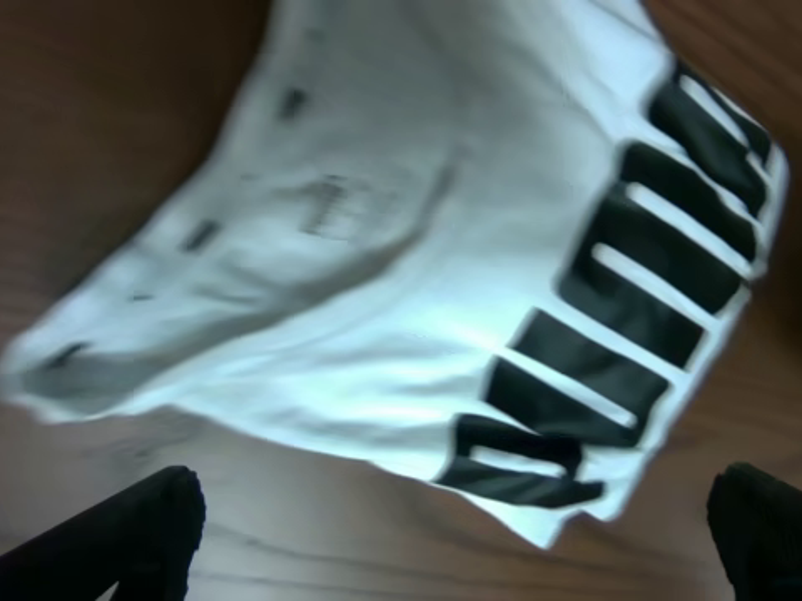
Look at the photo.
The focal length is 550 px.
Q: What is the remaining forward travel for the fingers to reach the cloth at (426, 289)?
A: 12.2 centimetres
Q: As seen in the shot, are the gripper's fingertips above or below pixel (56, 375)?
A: below
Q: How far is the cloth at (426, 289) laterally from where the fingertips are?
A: 1.1 centimetres to the left
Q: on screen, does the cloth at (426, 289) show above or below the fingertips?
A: above
